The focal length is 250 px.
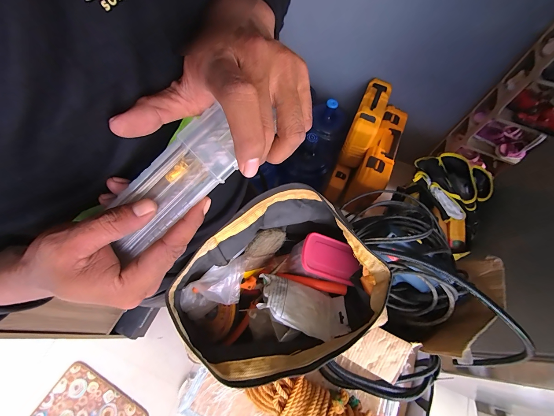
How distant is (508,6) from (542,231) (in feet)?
3.400

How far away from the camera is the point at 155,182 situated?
206mm

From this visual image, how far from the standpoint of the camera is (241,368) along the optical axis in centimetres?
34.6

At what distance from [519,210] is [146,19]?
176.4 centimetres

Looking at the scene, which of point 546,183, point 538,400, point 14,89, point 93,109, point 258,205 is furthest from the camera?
point 546,183

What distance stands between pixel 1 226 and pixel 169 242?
13.5 centimetres

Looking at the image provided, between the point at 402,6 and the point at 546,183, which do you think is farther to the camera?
the point at 402,6

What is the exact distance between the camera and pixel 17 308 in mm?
218

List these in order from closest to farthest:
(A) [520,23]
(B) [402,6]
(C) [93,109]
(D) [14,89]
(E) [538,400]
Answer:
(D) [14,89]
(C) [93,109]
(E) [538,400]
(A) [520,23]
(B) [402,6]

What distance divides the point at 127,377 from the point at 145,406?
140mm

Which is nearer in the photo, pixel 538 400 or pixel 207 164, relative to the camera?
pixel 207 164

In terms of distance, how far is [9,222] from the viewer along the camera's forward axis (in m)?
0.199

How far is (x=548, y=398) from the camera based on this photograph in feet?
2.842

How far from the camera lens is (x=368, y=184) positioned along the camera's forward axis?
1.141 meters

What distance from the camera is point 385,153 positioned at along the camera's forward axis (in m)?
1.210

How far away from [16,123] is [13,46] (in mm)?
41

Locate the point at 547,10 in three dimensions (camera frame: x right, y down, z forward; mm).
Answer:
(1026, -748, 963)

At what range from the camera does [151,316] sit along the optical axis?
1085 mm

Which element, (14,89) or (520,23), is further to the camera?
(520,23)

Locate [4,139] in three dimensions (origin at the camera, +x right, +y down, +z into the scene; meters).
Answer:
(-0.159, -0.040, 0.149)

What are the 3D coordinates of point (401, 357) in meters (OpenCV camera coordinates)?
(0.261, 0.312, 0.533)

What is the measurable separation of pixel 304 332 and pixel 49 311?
65.7 cm

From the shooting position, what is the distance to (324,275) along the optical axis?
1.519ft
